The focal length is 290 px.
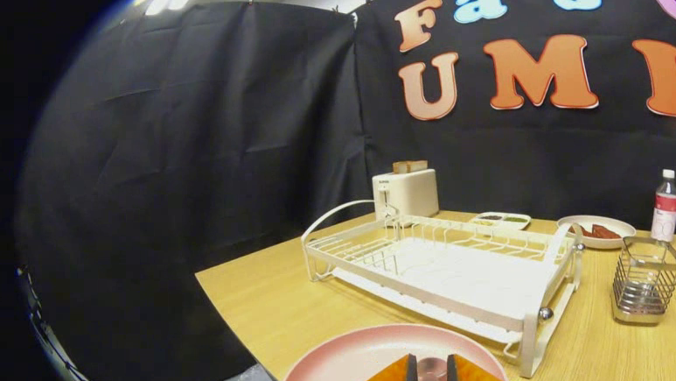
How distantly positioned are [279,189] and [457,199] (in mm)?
701

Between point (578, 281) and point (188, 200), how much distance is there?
1.192 metres

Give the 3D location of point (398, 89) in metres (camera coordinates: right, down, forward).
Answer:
(0.224, -0.503, 1.153)

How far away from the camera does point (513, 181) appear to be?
2.524ft

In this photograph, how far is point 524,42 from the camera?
0.670 meters

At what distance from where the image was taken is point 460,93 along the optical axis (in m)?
0.904

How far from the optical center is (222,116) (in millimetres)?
1074

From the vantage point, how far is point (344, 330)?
32.8cm

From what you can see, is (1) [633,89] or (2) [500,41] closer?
(1) [633,89]

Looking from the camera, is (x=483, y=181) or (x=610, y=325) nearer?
(x=610, y=325)

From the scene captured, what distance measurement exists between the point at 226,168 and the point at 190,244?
1.180 ft

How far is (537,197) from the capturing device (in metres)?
0.704

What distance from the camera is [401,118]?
1.153 metres

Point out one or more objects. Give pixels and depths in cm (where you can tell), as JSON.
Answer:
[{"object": "wire basket", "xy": [645, 280]}, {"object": "round pink plate", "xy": [350, 365]}, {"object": "white dish rack", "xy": [446, 273], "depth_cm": 41.6}, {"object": "toaster", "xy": [406, 193], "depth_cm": 71.6}, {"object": "bottle", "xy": [665, 208], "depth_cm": 28.6}]

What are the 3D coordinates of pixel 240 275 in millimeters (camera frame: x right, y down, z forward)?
(-239, 209, 623)

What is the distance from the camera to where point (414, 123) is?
1.099 metres

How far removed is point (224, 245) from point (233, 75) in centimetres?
79.2

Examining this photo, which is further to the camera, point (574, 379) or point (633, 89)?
point (633, 89)
